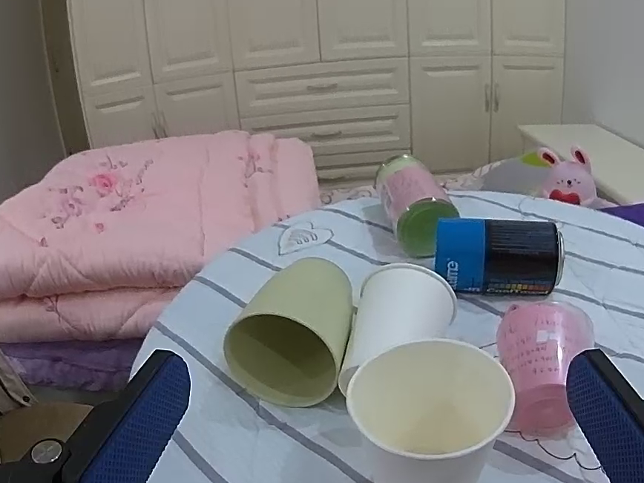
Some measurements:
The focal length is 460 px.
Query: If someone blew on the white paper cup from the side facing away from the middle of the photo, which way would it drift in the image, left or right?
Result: left
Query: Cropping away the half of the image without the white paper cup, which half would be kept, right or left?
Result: right
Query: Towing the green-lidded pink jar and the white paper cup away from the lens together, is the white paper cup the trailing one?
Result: yes
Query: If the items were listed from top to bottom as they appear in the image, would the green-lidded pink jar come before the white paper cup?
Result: yes
